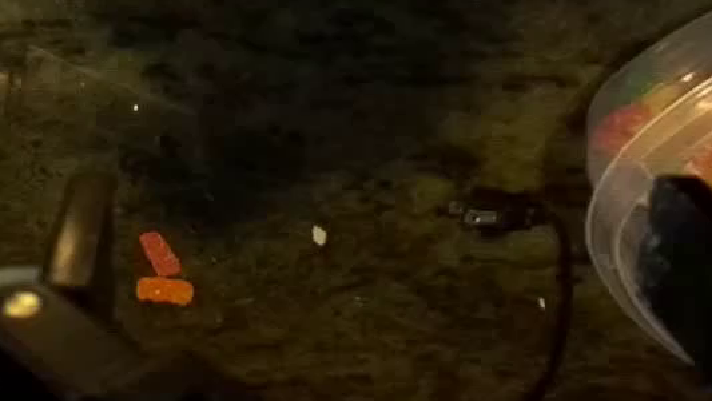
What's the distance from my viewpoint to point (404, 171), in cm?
48.7 cm, roughly.
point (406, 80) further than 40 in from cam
No.
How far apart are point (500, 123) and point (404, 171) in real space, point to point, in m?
About 0.050 m apart.
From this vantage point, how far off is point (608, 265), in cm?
It's roughly 42.9 cm from the lens.
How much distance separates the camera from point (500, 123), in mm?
Looks like 480 mm.
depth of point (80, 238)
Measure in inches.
Around 5.2 in.
